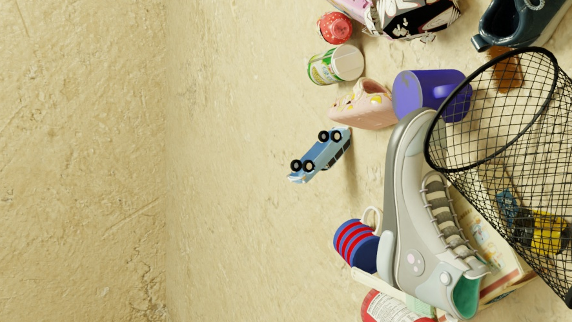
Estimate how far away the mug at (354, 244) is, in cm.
106.5
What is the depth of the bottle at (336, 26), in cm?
109.0
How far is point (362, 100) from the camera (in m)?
0.974
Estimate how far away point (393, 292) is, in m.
0.926
